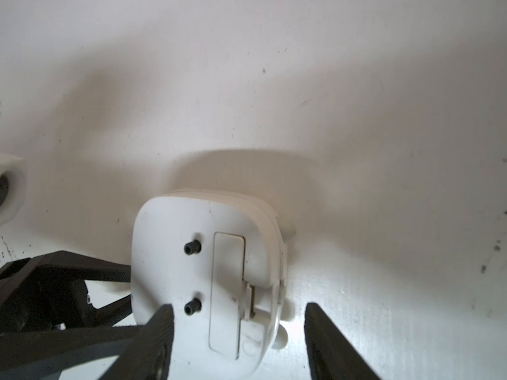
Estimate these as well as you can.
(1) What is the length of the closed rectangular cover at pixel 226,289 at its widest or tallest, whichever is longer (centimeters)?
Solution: Roughly 6 cm.
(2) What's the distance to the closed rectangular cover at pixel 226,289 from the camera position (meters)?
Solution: Roughly 0.10 m.
